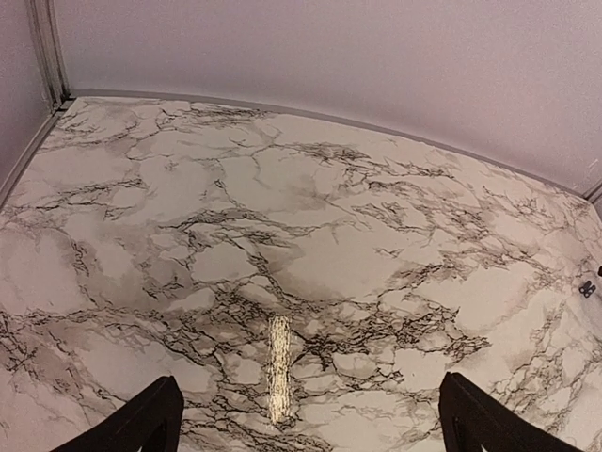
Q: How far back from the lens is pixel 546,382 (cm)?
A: 27.8 cm
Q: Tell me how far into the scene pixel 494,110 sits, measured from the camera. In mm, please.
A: 457 mm
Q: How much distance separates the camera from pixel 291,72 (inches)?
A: 16.5 in
